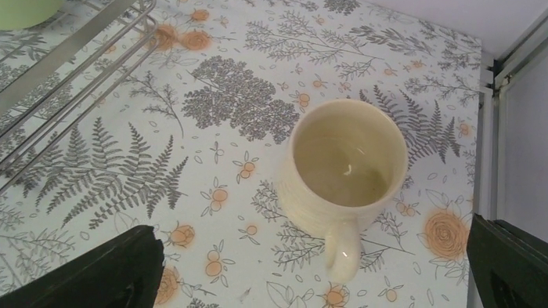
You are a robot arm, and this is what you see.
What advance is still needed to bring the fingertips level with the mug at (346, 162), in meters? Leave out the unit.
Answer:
0.210
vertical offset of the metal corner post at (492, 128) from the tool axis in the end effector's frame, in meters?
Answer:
down by 0.106
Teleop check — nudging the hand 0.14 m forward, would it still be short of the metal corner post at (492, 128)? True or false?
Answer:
True.
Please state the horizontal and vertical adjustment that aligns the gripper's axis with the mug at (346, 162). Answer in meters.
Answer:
right by 0.023, down by 0.105
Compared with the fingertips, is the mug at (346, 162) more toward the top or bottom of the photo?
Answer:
Top.
